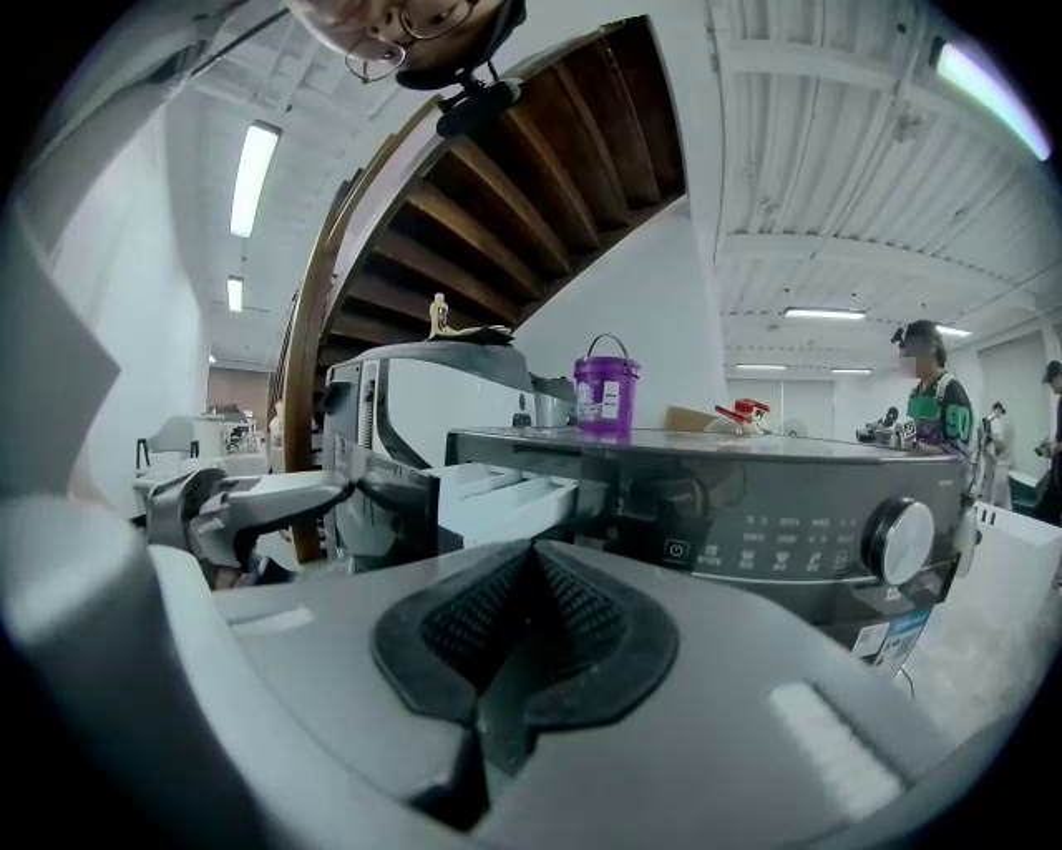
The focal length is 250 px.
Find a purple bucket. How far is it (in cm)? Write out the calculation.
Pixel: (606, 382)
Edges: (576, 384), (636, 384)
Apparent span = 636 − 576 = 60 px
True span ≈ 14.3 cm
Depth = focal length × true span / apparent span = 250 × 14.3 / 60 = 59.6 cm
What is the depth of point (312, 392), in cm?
109.7
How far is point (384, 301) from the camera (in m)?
1.184
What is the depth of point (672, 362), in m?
1.445
